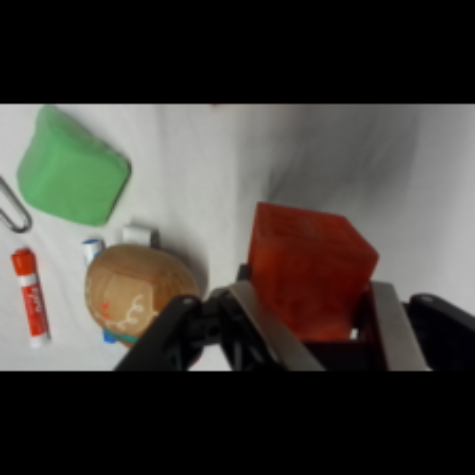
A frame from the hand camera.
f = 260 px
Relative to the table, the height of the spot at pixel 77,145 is 3.7 cm.
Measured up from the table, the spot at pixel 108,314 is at 7.7 cm.
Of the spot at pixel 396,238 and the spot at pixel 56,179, the spot at pixel 396,238 is lower.
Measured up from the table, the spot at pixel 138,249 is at 3.7 cm.
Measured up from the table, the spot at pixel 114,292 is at 7.4 cm.
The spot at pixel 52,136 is 4.4 cm above the table.
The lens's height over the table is 24.2 cm.
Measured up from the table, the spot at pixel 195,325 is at 15.4 cm.
